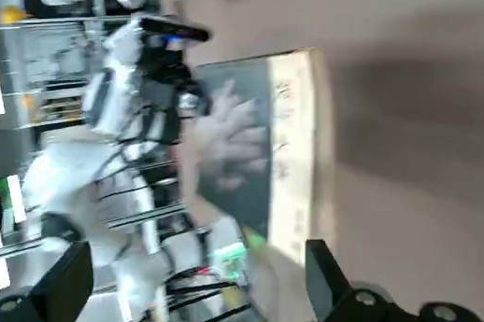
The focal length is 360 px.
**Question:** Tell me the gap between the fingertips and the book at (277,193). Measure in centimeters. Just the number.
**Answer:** 14.5

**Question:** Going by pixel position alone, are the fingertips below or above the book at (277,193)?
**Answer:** below

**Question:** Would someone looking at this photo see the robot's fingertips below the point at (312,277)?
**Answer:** no

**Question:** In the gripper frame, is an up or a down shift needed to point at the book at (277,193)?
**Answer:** down

